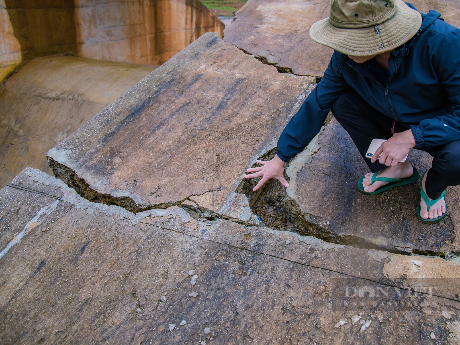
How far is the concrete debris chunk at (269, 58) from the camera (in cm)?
312.7
